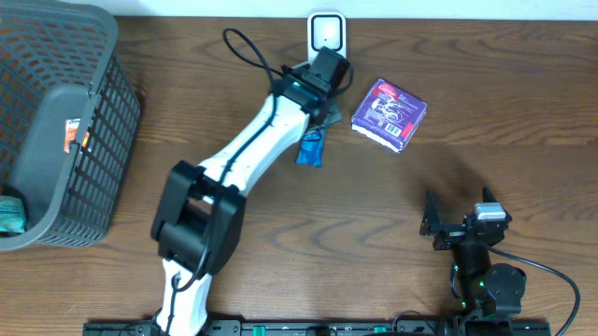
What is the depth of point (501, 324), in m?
0.652
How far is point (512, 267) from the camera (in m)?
0.604
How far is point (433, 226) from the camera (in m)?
0.700
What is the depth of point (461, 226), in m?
0.698
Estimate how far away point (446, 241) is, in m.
0.697
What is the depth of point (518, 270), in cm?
60.2
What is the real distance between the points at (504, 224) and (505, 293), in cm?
16.5
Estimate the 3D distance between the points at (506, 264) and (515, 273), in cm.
1.6
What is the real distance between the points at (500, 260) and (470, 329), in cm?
11.8
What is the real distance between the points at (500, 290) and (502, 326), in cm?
9.3
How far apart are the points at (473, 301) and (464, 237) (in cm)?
10.0
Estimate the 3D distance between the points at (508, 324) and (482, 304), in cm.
6.5
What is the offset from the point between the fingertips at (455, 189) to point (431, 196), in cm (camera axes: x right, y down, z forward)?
-4.9, 1.0, -1.8
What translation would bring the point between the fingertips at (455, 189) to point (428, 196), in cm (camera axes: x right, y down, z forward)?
-5.2, 1.1, -1.1
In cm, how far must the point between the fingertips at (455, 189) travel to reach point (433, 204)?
6.4
